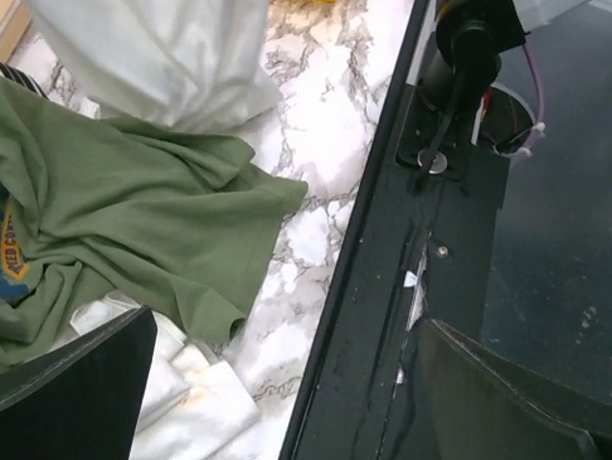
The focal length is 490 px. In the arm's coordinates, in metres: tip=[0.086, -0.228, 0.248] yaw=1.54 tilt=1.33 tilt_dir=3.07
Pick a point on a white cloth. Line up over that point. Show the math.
White cloth: pixel (160, 39)
Spot straight below the gripper: (244, 436)
Offset right in the image ≈ -0.077 m
Offset up in the image ≈ 0.243 m
Image right, in the arm's axes = (cos(yaw), sin(yaw)) = (cos(1.54), sin(1.54)) = (0.031, 1.000)
Image up, in the arm's axes = (-sin(yaw), cos(yaw)) = (-1.000, 0.031)
Move = offset right × image right + offset up × image up = -0.077 × (0.031, 1.000) + 0.243 × (-1.000, 0.031) = (-0.245, -0.069) m
Target = tip + move = (0.086, -0.228) + (-0.245, -0.069) = (-0.159, -0.297) m
Length of the move = √((-0.245)² + (-0.069)²) = 0.255 m
Lined up before moving (within 0.02 m)? 0.255 ≥ 0.02, so no
